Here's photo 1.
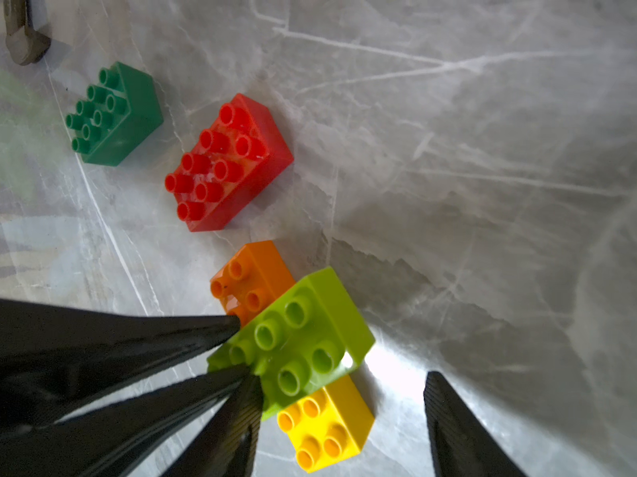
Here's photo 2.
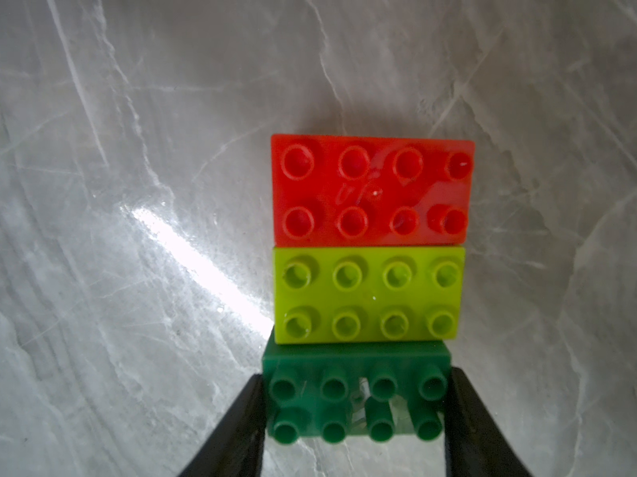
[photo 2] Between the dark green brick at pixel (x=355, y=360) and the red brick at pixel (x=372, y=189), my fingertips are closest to the dark green brick.
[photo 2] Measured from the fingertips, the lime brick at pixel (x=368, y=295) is 3.5 cm away.
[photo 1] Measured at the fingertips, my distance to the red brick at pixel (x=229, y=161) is 10.1 cm.
